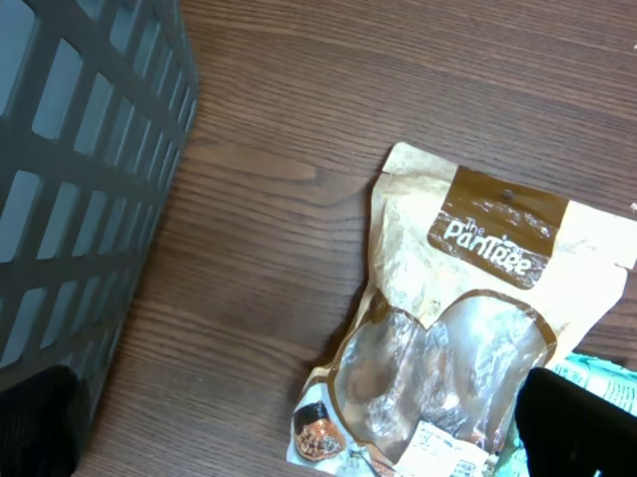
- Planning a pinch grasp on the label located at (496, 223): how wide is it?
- Roughly 7.0 centimeters.
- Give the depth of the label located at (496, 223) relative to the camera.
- Depth: 26.2 centimeters.
